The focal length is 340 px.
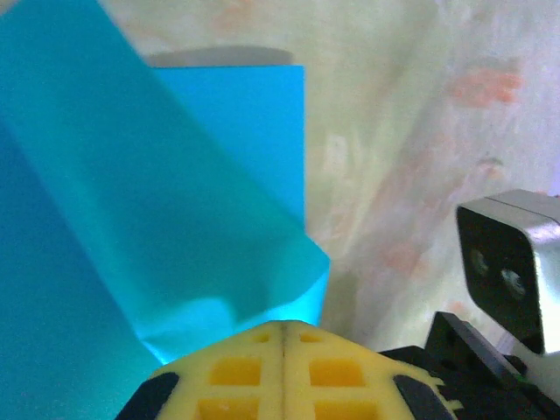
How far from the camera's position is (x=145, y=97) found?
0.066 meters

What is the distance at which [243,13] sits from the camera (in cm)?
8.0

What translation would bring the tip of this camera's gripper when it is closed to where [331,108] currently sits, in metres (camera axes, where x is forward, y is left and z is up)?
(0.015, -0.015, 0.062)

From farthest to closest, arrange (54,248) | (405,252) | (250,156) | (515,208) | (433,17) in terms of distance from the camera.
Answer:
(405,252) > (433,17) > (515,208) > (250,156) > (54,248)

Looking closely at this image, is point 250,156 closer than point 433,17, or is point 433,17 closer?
point 250,156

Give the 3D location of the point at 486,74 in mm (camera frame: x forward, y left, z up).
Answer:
(205, -124, 81)

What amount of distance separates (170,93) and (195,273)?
0.038m

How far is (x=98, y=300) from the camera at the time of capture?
0.218ft

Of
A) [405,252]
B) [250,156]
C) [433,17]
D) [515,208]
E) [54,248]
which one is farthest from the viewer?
[405,252]

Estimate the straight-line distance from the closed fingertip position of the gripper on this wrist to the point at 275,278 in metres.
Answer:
0.014

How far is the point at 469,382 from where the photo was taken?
0.119 metres

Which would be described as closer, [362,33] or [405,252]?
[362,33]

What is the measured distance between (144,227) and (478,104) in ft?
0.700

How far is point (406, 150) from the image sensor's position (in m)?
0.153

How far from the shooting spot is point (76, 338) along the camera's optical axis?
6.6 centimetres

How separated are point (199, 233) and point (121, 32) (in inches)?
1.61

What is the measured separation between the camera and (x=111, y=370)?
0.071 m

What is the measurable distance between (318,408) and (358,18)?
0.361 feet

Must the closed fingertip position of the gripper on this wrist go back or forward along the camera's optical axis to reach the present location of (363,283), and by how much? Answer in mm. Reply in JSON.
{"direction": "forward", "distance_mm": 57}

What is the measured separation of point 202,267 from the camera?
0.247 ft

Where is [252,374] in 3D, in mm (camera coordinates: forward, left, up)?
(72, 6, -34)

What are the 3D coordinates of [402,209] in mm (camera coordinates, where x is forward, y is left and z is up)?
(163, -58, 0)

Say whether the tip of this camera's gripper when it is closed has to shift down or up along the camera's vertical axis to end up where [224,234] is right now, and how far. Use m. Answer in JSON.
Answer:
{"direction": "up", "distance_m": 0.024}

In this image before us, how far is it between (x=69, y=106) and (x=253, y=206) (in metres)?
0.042

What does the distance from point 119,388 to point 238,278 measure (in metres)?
0.034

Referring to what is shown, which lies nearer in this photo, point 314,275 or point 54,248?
point 54,248

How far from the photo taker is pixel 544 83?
1.058 ft
